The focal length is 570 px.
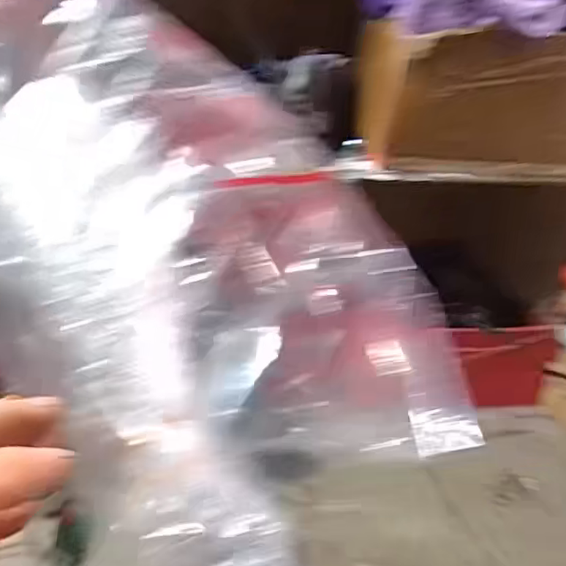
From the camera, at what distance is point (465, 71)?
590 millimetres

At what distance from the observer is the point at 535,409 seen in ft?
2.49

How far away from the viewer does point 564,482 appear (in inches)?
24.81

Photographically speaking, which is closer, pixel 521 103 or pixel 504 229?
pixel 521 103

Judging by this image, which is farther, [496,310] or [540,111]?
[496,310]

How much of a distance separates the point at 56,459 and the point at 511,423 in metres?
0.73

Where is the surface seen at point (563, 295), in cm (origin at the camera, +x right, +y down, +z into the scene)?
(33.8, 1.9, 73.7)

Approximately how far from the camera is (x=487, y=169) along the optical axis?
64.4 cm

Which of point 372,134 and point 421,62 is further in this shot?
point 372,134

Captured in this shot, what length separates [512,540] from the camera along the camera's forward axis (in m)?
0.54

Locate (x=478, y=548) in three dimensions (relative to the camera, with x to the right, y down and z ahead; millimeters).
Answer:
(183, 251, 535)

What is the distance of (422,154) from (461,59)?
0.09 meters

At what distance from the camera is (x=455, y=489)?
24.22 inches

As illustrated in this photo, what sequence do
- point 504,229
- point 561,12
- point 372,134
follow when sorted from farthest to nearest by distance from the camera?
point 504,229, point 372,134, point 561,12

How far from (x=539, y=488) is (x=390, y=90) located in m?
0.44

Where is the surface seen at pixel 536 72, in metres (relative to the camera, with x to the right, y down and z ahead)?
(0.237, -0.196, 0.596)

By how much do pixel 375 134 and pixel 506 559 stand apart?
1.421ft

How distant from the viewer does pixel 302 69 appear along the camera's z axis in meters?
0.61

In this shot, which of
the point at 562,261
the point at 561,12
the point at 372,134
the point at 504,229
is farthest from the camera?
the point at 504,229

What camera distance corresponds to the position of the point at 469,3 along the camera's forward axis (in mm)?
545

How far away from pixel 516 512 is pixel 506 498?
0.079 feet

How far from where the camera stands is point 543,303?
2.499 ft

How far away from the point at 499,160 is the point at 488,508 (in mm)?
358
